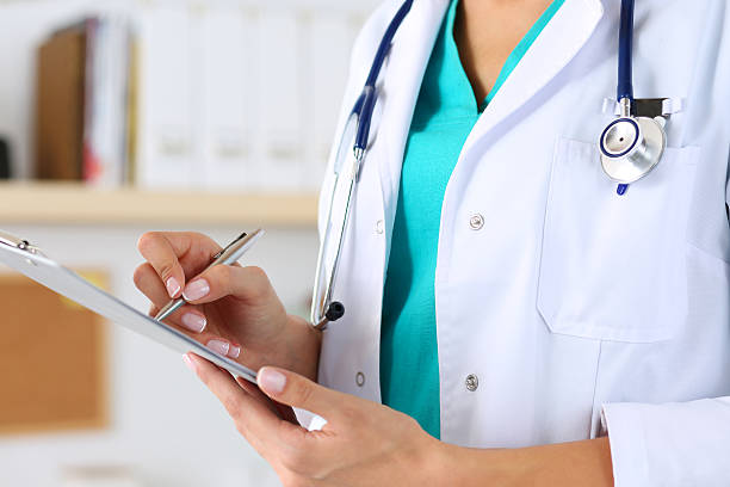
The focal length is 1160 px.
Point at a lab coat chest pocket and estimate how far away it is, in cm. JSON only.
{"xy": [614, 248], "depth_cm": 90.6}
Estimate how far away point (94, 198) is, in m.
1.446
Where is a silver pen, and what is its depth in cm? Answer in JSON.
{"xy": [217, 259], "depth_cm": 99.0}
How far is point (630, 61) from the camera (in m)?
0.925
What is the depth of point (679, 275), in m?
0.892
